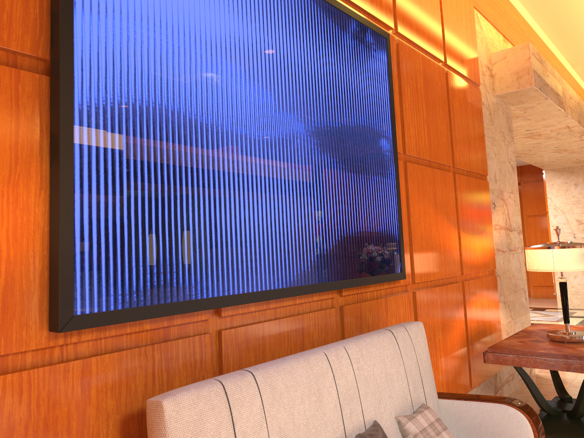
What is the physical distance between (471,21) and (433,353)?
290 centimetres

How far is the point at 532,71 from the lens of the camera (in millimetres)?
4706

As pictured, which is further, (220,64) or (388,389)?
(388,389)

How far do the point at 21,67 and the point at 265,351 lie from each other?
1.31 m

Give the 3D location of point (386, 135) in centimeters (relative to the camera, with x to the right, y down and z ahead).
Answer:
(54, -36, 287)

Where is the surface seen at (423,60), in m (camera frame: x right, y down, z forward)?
(0.92, -0.96, 3.52)

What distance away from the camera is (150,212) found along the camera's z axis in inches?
62.6

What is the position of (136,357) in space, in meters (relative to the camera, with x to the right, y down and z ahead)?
(-0.48, 0.49, 1.56)

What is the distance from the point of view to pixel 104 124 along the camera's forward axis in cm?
149

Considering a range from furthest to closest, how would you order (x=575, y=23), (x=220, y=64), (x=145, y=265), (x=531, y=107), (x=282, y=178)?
(x=575, y=23) > (x=531, y=107) > (x=282, y=178) > (x=220, y=64) > (x=145, y=265)

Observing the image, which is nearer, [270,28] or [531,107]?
[270,28]

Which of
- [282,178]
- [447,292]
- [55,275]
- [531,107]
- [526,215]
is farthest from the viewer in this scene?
[526,215]

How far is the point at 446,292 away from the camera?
3427mm

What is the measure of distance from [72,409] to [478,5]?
186 inches

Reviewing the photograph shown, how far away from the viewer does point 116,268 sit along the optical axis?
1.48 metres

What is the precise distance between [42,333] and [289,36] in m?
1.55

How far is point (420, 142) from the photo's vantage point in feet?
11.0

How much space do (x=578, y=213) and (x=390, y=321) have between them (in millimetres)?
8648

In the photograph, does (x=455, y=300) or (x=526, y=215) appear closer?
(x=455, y=300)

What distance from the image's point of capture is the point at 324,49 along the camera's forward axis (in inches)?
96.8

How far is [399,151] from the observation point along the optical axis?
10.2 ft

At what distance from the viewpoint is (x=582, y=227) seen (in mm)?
9779

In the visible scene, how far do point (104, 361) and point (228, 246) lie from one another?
0.57 metres
